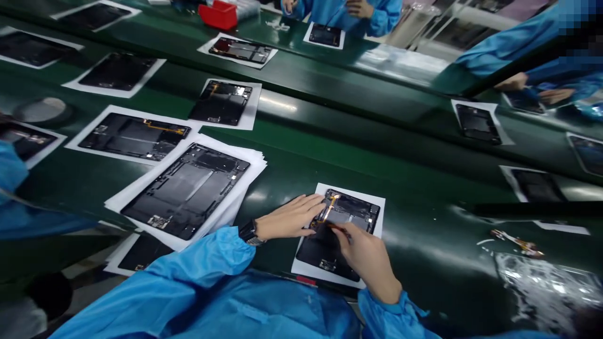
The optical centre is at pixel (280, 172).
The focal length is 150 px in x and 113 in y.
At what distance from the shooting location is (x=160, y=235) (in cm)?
27.8

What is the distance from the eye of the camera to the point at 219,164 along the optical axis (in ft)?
1.129

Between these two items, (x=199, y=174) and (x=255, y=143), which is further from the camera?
(x=255, y=143)

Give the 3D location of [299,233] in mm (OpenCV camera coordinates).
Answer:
(41, 173, 313)

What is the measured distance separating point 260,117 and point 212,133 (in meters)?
0.173

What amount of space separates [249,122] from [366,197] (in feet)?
1.512

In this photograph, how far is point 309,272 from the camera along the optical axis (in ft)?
1.076

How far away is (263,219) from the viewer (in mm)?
301

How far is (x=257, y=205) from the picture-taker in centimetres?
38.5

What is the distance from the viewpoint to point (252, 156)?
36.6cm

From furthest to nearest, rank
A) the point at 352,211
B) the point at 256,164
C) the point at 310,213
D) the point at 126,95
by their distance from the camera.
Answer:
the point at 126,95, the point at 352,211, the point at 256,164, the point at 310,213

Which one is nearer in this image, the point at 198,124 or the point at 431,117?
the point at 198,124

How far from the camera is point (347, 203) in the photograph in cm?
39.3

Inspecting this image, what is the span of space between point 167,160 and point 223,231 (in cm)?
24.4

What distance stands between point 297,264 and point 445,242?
408 millimetres

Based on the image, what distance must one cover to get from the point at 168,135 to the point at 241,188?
12.12 inches

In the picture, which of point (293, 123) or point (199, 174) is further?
point (293, 123)

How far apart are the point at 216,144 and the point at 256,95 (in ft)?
1.037

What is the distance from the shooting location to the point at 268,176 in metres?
0.407

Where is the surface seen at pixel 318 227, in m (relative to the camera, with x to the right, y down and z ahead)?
(0.094, 0.183, 0.365)

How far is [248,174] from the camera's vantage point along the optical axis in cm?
34.1

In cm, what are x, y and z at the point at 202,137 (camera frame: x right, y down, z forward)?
(-19.7, -11.6, 37.1)

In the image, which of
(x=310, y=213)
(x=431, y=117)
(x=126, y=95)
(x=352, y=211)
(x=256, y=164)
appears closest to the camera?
(x=310, y=213)
